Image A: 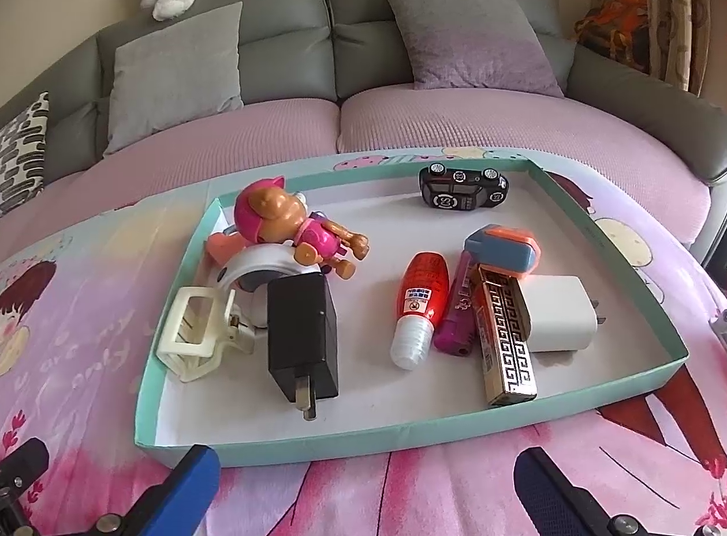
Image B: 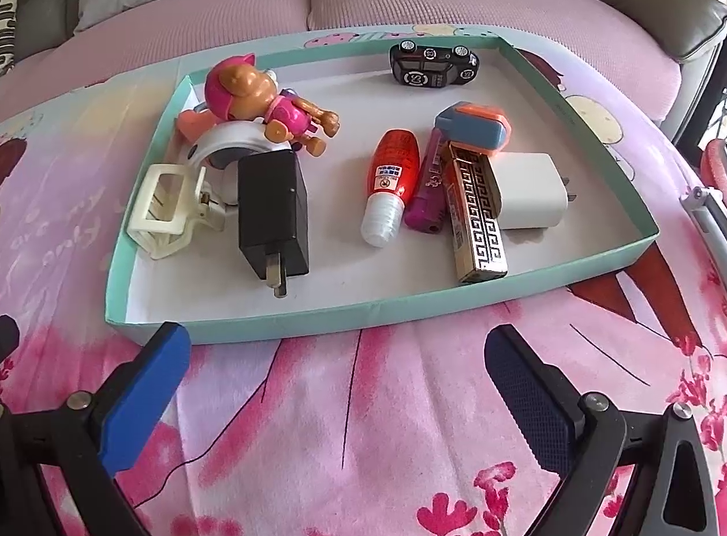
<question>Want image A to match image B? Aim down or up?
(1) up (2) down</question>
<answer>(2)</answer>
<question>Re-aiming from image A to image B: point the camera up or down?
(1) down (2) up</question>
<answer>(1)</answer>
